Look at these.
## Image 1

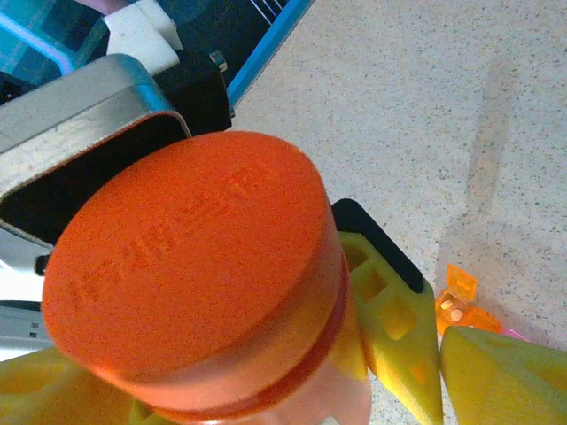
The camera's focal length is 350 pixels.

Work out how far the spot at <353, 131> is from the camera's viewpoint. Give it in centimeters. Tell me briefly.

Estimated at 48.2 centimeters.

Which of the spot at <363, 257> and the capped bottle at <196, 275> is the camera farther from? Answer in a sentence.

The spot at <363, 257> is further away.

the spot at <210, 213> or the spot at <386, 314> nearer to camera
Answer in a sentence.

The closer one is the spot at <210, 213>.

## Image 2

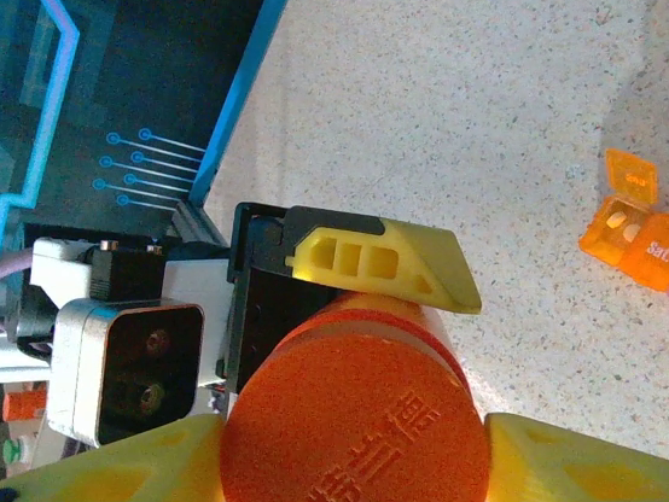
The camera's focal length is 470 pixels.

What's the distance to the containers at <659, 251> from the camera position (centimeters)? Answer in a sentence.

That's 25.5 centimeters.

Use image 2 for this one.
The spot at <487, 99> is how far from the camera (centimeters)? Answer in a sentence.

The spot at <487, 99> sits about 37.8 centimeters away.

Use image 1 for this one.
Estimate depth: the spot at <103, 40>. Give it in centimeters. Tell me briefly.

Roughly 55.5 centimeters from the viewpoint.

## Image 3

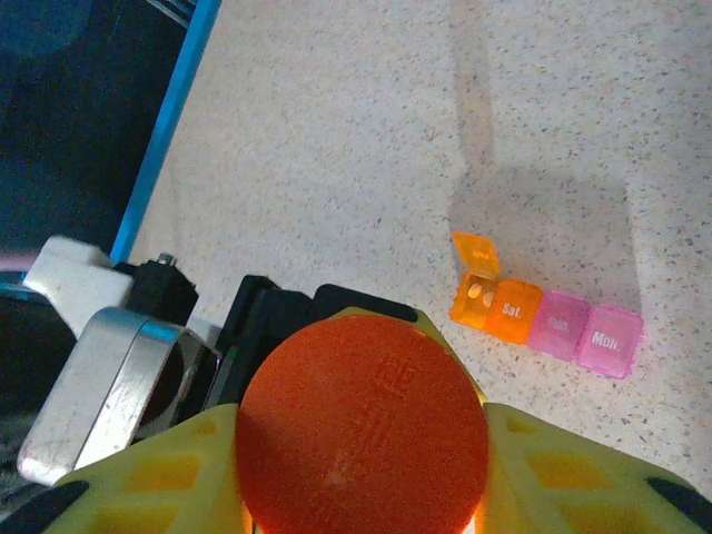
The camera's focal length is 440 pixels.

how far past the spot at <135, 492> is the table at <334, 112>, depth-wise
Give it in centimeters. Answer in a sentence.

Depth difference is 38.3 centimeters.

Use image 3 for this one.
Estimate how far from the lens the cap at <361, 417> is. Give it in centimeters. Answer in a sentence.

The cap at <361, 417> sits about 7.9 centimeters away.

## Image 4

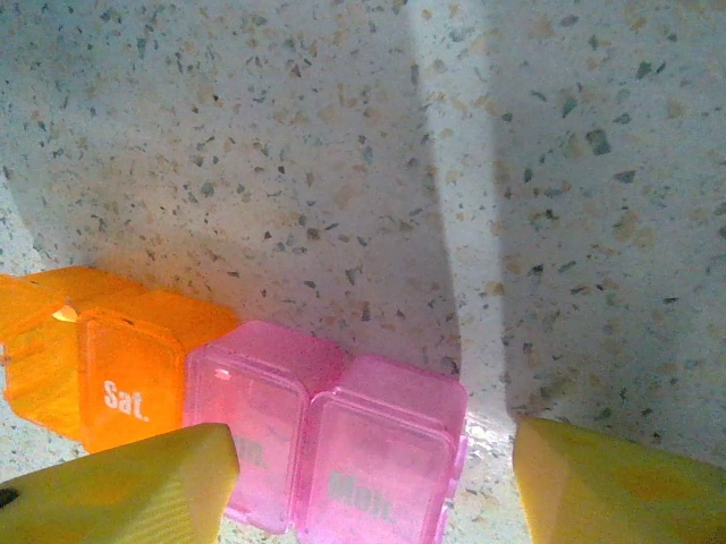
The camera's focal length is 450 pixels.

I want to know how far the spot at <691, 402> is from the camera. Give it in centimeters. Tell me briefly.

Around 8.3 centimeters.

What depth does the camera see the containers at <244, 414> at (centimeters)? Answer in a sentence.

I'd estimate 8.7 centimeters.

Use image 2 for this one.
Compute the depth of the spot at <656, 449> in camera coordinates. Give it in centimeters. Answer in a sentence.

I'd estimate 26.3 centimeters.

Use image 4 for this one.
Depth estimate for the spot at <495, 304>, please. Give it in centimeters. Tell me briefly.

9.0 centimeters or so.

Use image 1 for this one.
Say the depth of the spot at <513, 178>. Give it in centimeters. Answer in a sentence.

The depth is 34.6 centimeters.

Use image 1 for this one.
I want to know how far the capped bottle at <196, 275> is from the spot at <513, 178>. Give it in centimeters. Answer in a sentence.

It comes to 38.7 centimeters.

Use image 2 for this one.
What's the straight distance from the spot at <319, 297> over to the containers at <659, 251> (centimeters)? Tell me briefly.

Straight line: 19.7 centimeters.

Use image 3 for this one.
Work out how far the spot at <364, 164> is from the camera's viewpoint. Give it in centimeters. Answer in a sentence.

Its depth is about 40.9 centimeters.

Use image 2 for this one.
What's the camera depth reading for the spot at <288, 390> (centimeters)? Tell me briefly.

Estimated at 8.4 centimeters.

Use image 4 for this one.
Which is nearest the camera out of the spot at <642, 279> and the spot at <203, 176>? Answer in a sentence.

The spot at <642, 279> is nearer the lens.

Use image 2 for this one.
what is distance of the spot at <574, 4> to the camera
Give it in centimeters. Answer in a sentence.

I'd say 33.5 centimeters.

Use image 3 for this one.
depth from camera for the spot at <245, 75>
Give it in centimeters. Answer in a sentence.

I'd say 54.5 centimeters.

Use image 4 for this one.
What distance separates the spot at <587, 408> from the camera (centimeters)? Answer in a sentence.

It's roughly 8.9 centimeters from the lens.

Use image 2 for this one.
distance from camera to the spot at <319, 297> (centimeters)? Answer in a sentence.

It's 19.5 centimeters away.

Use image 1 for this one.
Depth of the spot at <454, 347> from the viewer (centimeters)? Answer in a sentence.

It's 8.4 centimeters away.

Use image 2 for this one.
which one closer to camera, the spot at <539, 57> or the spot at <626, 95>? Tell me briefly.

The spot at <626, 95>, it seems.

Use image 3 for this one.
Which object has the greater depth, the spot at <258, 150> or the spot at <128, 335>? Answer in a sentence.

I'd go with the spot at <258, 150>.

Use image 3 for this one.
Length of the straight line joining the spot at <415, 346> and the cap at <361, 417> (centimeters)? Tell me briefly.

~1.7 centimeters

